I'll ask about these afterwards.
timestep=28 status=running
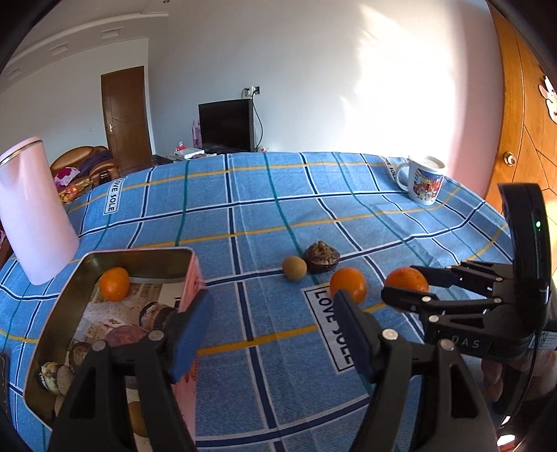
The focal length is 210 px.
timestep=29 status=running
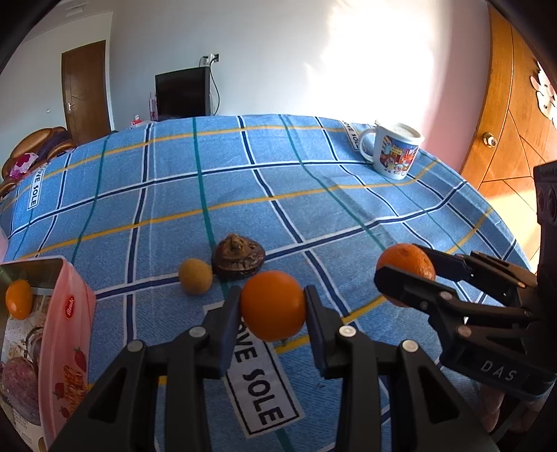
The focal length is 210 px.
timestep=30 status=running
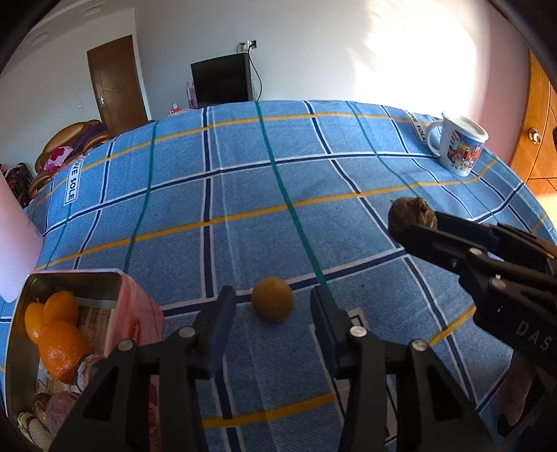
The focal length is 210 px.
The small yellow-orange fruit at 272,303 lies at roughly 11.7 cm from the camera.
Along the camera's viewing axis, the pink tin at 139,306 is 10.0 cm out.
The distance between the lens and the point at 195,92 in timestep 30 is 156.6 cm.
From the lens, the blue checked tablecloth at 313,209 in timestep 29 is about 23.8 cm away.
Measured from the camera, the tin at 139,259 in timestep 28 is 19.4 cm away.
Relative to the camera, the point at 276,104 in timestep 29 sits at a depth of 113.0 cm.
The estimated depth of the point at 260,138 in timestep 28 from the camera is 161.8 cm.
